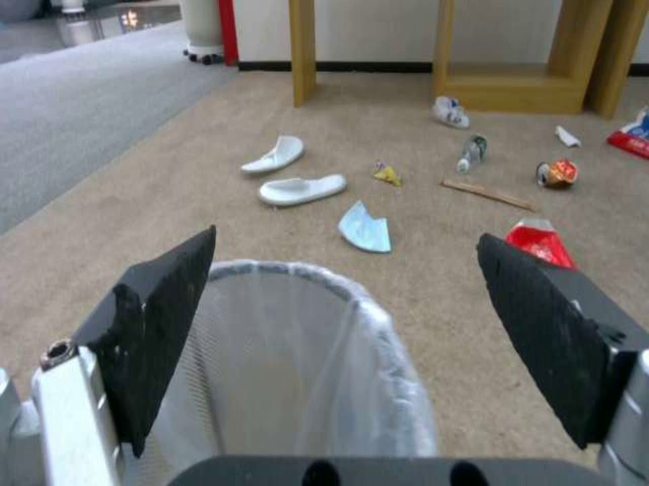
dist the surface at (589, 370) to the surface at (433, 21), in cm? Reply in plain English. The distance from the surface at (589, 370) to the surface at (433, 21) is 210.1 centimeters.
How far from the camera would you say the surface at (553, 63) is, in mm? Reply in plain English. Measured from the camera, the surface at (553, 63) is 1596 millimeters away.
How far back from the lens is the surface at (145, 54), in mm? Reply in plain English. The z-distance from the camera to the surface at (145, 54) is 2762 millimeters.
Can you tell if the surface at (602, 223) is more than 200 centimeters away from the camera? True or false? False.
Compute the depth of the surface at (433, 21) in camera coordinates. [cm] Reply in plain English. Measured from the camera, the surface at (433, 21) is 187.1 centimeters away.
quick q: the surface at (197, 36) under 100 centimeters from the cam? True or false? False.
